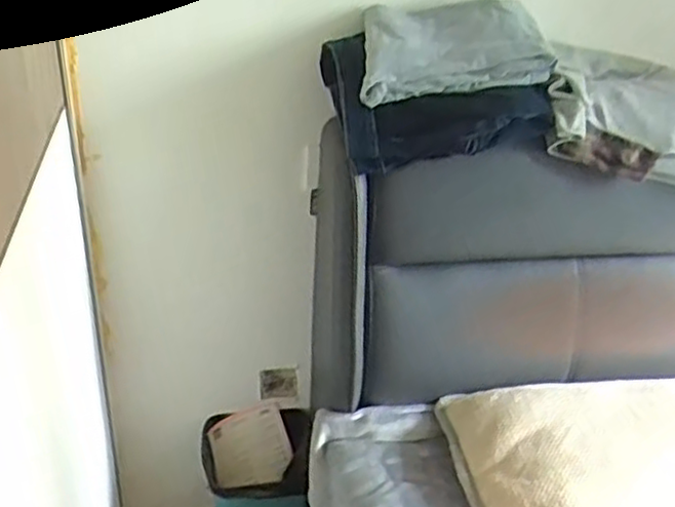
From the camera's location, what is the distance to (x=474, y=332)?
4.573 ft

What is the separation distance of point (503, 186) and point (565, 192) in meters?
0.115

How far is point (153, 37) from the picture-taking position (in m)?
1.517

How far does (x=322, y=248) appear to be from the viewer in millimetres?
1384

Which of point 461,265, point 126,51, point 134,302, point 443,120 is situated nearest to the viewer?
point 443,120

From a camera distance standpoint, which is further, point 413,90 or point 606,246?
point 606,246

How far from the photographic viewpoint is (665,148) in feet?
4.262

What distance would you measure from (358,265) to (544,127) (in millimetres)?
376

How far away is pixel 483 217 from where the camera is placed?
1309mm

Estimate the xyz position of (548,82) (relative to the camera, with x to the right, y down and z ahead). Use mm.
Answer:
(339, -273, 1204)

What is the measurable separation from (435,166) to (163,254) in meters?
0.743

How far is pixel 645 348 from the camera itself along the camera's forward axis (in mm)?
1399

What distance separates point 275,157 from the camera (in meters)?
1.536

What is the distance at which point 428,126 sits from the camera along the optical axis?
3.905 feet

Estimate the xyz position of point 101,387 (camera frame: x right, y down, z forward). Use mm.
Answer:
(-445, 254, 1415)

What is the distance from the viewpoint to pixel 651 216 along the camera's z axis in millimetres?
1334

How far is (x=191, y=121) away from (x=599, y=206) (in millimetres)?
832

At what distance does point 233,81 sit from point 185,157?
207 mm

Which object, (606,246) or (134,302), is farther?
(134,302)

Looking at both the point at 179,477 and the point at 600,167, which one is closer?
the point at 600,167

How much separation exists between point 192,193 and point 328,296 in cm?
46.5

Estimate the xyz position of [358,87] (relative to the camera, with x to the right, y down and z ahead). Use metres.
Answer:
(0.034, -0.259, 1.193)

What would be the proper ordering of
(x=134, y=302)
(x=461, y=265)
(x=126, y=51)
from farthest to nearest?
1. (x=134, y=302)
2. (x=126, y=51)
3. (x=461, y=265)
